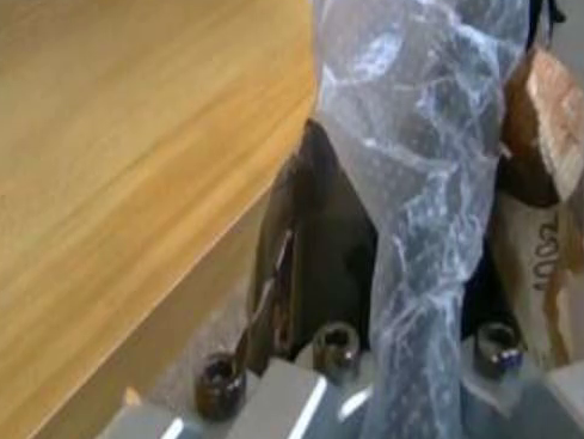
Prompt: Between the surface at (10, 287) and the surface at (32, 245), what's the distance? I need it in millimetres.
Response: 21

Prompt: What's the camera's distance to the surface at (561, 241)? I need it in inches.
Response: 5.3

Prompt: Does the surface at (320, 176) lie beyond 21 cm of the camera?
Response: no

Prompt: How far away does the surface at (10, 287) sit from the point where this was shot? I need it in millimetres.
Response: 300

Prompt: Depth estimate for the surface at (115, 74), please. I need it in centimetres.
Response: 38.0

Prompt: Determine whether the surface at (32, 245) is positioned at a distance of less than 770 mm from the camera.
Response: yes

